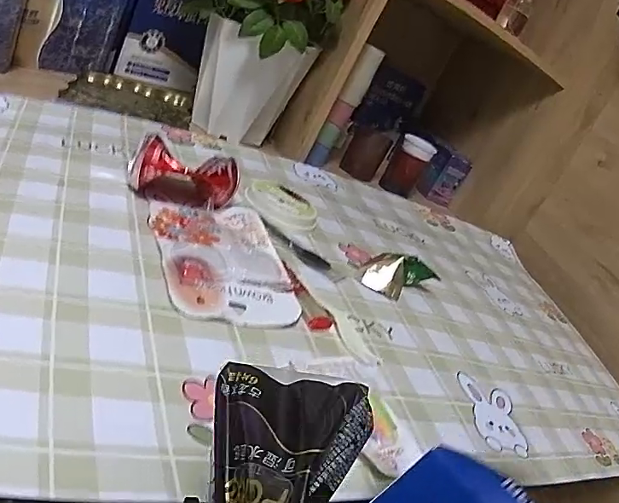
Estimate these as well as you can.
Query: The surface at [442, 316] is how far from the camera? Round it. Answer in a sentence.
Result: Looking through the camera, the surface at [442, 316] is about 23 in away.
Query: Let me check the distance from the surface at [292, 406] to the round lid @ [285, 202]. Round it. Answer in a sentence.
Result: The distance separating the surface at [292, 406] and the round lid @ [285, 202] is roughly 17 in.
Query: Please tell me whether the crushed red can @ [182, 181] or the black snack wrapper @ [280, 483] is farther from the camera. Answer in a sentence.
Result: Comparing how far the crushed red can @ [182, 181] and the black snack wrapper @ [280, 483] are from the camera, the farther is the crushed red can.
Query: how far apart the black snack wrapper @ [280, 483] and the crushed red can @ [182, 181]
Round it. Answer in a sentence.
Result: The segment joining the black snack wrapper @ [280, 483] and the crushed red can @ [182, 181] has a length of 16 in.
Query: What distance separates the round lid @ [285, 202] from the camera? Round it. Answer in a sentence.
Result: The depth of the round lid @ [285, 202] is 23 in.
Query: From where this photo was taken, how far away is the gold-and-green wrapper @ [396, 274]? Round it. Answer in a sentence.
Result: Seen from the camera, the gold-and-green wrapper @ [396, 274] lies at a depth of 21 in.
